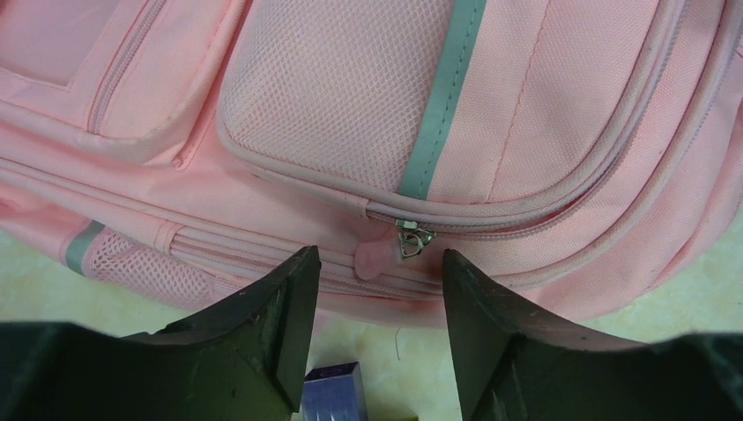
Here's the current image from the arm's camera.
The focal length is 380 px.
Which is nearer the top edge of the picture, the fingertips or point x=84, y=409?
The fingertips
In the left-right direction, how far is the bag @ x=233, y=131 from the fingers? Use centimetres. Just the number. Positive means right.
-5.4
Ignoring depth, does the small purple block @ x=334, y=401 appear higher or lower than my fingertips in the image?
Lower
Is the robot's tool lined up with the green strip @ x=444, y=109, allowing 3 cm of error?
No
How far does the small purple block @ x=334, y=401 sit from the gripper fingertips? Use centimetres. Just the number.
11.7
